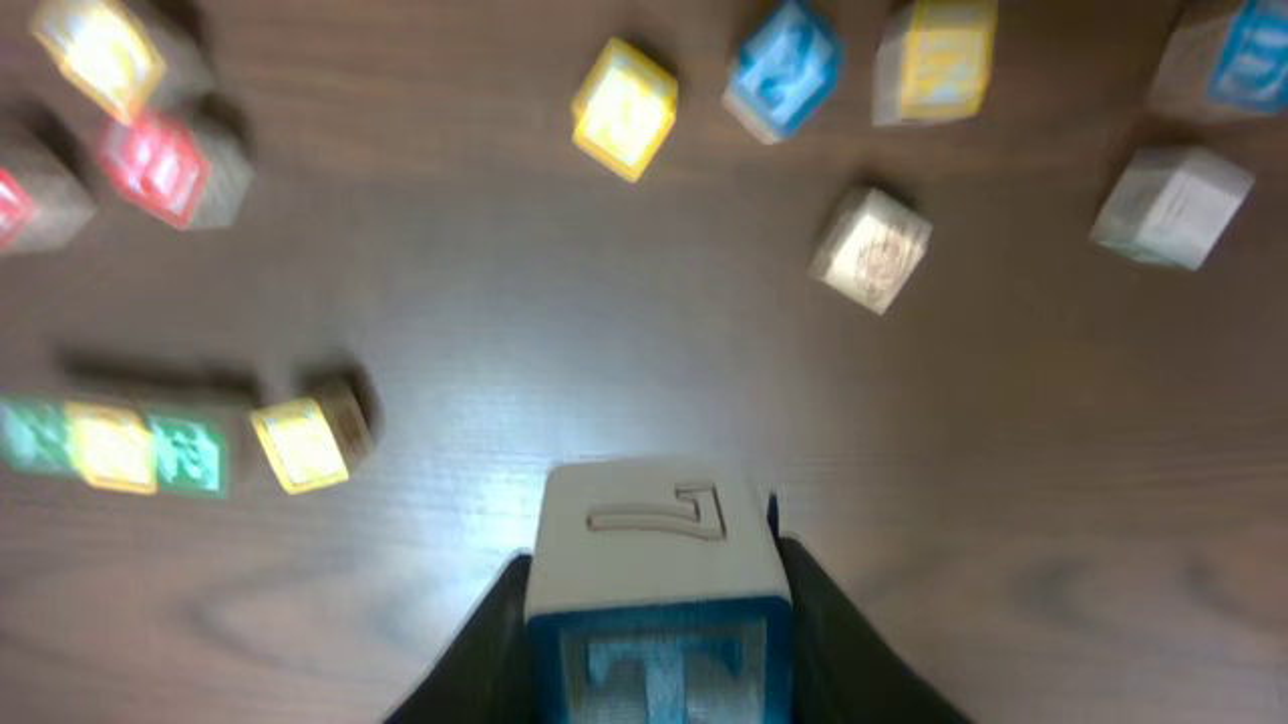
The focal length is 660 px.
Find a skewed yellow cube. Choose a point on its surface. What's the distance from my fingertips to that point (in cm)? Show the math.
Where the fingertips would meet: pixel (635, 598), depth ≈ 9.5 cm
Skewed yellow cube: pixel (624, 107), depth ≈ 23.3 cm
Ahead = object depth − fingertip depth = 23.3 − 9.5 = 13.8 cm
Right of the fingertips ≈ -0.4 cm
Down from the fingertips ≈ -12.5 cm
Straight-line distance = √(ahead² + right² + down²) = √(13.8² + (-0.4)² + (-12.5)²) = 18.6 cm
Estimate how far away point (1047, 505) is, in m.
0.312
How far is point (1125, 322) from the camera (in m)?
0.289
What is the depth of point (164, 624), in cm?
32.4
